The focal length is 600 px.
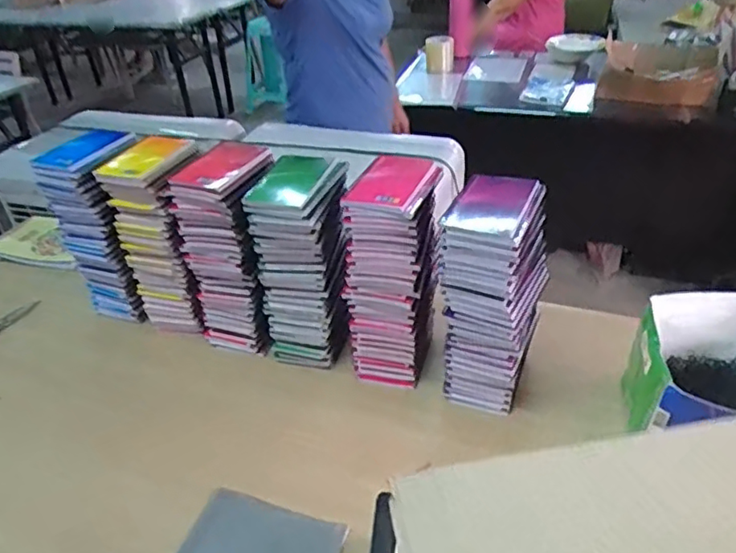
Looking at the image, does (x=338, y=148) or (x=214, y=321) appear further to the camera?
(x=338, y=148)

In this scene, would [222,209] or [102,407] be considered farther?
[102,407]

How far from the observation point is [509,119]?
2.57 m

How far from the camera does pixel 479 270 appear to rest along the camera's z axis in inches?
28.60

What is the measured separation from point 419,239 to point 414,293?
0.08 meters

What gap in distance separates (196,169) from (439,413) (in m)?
0.50

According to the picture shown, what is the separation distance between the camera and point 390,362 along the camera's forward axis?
90.0cm

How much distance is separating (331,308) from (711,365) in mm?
556

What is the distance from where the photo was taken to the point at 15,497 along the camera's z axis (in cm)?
83.9

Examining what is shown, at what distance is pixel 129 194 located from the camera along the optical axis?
0.89 m

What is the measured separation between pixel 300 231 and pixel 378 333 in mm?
196

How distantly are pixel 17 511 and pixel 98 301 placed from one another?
15.17 inches

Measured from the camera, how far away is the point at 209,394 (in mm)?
956

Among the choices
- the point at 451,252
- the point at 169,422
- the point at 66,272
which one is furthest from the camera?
the point at 66,272

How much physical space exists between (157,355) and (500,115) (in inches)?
77.06

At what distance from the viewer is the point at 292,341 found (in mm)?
942

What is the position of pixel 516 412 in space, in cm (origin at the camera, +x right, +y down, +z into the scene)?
(21.2, 19.5, 85.9)

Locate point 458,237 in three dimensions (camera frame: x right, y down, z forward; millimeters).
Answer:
(107, -46, 711)

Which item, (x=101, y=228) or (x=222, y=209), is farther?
(x=101, y=228)

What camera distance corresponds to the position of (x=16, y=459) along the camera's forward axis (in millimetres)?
890

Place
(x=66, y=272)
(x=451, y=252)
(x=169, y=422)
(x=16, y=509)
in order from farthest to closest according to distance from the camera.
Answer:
(x=66, y=272) → (x=169, y=422) → (x=16, y=509) → (x=451, y=252)

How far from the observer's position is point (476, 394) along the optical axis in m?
0.86

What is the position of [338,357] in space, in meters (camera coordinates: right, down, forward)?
(-0.047, 0.129, 0.960)
